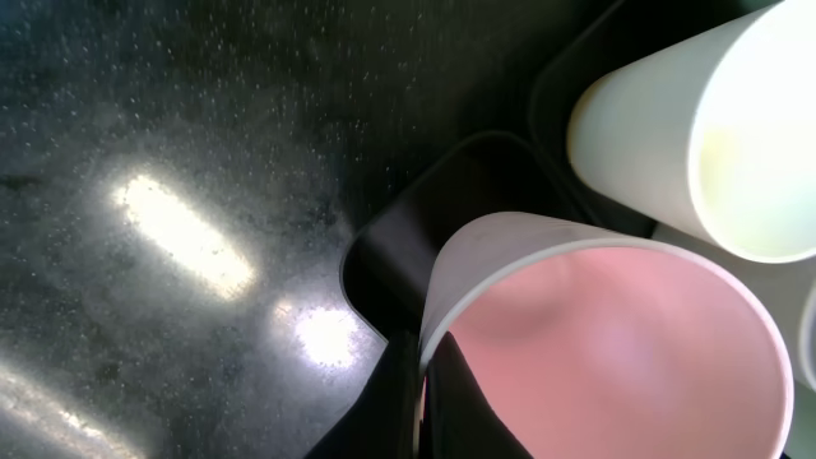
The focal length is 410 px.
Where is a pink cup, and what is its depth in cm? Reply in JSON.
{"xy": [619, 339], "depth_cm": 13.1}
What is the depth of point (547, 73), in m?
0.188
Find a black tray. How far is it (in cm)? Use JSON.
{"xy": [488, 179], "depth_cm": 19.2}
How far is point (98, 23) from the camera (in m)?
0.158
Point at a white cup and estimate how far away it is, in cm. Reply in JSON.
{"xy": [692, 134], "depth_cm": 11.5}
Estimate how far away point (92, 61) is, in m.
0.160
